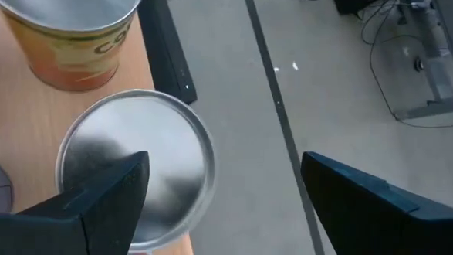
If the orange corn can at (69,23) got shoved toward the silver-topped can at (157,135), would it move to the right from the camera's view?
yes
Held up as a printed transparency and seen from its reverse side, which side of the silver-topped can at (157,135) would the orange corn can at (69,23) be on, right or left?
right
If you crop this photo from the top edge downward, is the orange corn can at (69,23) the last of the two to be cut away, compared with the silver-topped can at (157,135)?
no
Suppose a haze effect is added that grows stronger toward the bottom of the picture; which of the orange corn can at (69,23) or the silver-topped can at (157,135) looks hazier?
the silver-topped can
